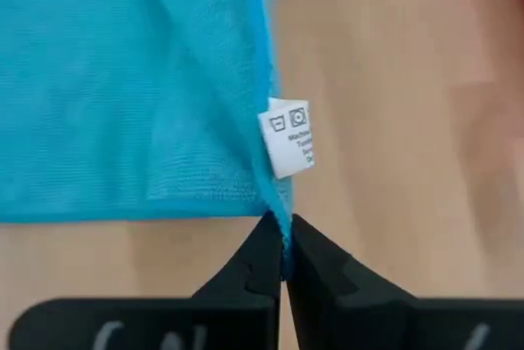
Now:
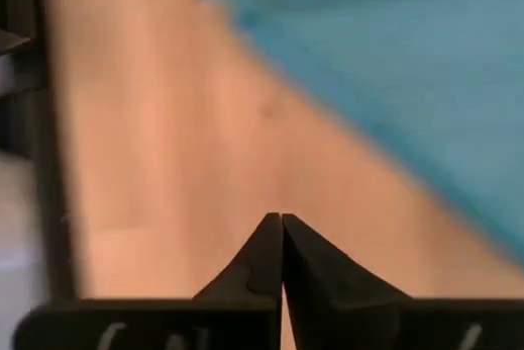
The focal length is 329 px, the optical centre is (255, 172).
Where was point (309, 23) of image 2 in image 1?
[41, 99]
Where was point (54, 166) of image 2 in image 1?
out of view
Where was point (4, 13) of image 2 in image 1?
out of view
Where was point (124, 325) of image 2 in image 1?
on the gripper
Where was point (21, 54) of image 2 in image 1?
out of view
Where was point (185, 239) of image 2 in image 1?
out of view
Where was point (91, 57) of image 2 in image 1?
out of view
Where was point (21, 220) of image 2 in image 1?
out of view
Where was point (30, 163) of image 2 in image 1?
out of view
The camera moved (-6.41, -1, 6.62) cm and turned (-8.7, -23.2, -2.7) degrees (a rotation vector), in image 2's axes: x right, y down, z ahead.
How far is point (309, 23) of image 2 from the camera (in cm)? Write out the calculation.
In image 1: (41, 99)
Lens distortion: small
Without the rotation = (41, 99) rotated by (8.7, 23.2, 2.7) degrees = (197, 53)
Disparity in x = 197 - 309 = -112 px
Pixels from centre = 197 - 255 = -58 px
Depth = (focal length * move right - pixels from centre * move ahead) / disparity = (329 * (-6.41) - (-58) * 6.62) / (-112) = (-2108.89 - (-383.96)) / (-112) = -1724.93 / (-112) = 15.4 cm
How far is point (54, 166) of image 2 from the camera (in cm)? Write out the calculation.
In image 1: out of view, so can't triangulate
Estimated depth ≈ 19.1 cm
